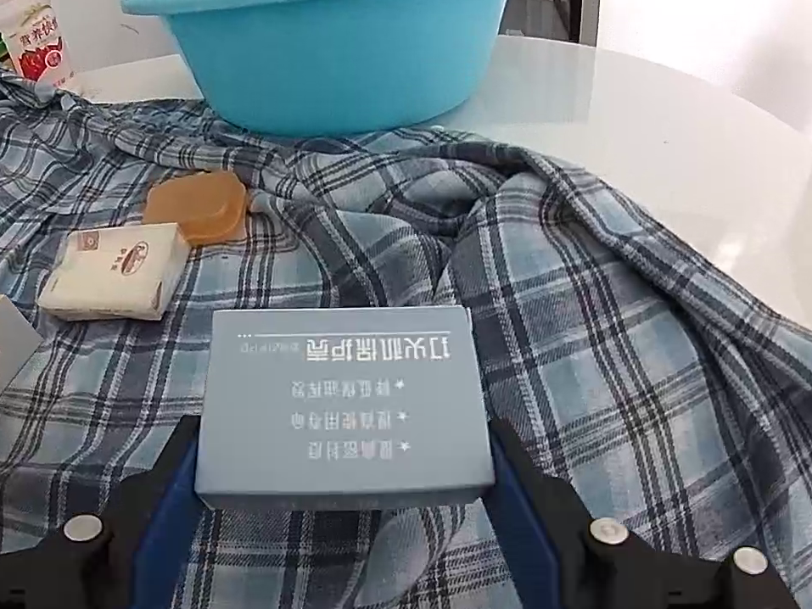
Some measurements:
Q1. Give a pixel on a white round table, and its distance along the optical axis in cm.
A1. (725, 165), 28.5 cm

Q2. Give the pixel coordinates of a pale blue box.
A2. (344, 403)

